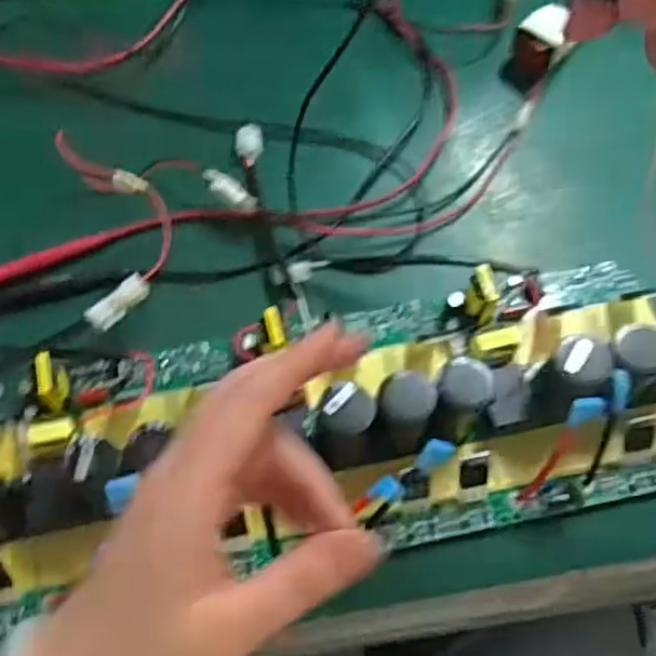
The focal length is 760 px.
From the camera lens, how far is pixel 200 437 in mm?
248

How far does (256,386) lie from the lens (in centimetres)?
25.5

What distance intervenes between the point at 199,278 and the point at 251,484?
19.9 cm

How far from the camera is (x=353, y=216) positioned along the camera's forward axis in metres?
0.487

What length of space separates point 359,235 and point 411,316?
63mm

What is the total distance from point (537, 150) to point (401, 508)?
25.7 centimetres

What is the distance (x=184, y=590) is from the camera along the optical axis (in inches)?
9.31

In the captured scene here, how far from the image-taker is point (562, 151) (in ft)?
1.678

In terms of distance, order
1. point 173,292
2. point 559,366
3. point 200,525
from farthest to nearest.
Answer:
point 173,292
point 559,366
point 200,525

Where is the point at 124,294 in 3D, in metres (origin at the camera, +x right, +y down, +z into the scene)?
(-0.115, -0.019, 0.418)

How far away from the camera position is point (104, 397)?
1.372 ft

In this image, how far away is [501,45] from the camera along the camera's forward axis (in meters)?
0.547

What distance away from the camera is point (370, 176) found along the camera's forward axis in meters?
0.502

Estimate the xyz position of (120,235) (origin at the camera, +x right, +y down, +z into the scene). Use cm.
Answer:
(-13.1, -5.8, 46.7)

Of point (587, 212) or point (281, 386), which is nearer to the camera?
point (281, 386)

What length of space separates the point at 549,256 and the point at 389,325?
0.110 m

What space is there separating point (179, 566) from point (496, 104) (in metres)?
0.403

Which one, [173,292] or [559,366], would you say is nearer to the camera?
[559,366]

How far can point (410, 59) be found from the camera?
1.773ft

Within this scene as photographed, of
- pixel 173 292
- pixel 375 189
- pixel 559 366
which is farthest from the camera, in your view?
pixel 375 189

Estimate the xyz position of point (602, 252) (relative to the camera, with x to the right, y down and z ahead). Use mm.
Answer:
(164, -45, 479)

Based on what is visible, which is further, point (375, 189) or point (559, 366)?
point (375, 189)

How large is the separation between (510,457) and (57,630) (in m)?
0.258
